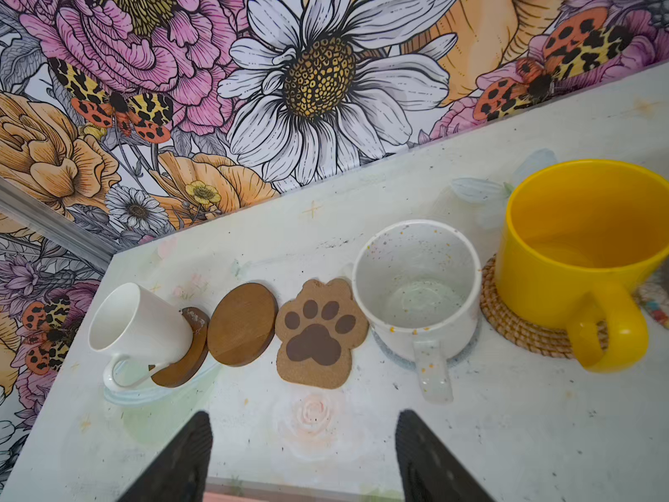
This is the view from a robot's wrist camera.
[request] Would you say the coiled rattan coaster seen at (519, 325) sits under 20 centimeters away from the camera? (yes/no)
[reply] No.
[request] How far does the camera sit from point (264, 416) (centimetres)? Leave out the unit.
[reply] 29.6
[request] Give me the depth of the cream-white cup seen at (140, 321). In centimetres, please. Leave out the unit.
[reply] 29.2
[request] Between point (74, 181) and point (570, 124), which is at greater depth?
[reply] point (74, 181)
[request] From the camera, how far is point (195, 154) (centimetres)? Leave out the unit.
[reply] 45.4
